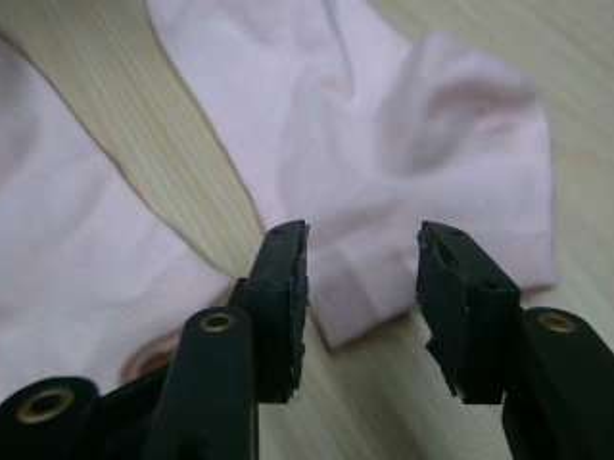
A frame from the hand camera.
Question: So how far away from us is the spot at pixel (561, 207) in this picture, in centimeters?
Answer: Roughly 12.7 cm from the viewpoint.

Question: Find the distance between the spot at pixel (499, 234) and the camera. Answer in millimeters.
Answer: Its depth is about 110 mm.

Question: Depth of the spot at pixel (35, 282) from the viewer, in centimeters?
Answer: Somewhere near 12.9 cm.

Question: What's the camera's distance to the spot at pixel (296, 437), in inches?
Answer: Estimated at 4.3 in.

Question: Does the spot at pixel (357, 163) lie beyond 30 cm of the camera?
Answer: No

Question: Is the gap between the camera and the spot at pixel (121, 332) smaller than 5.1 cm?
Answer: No

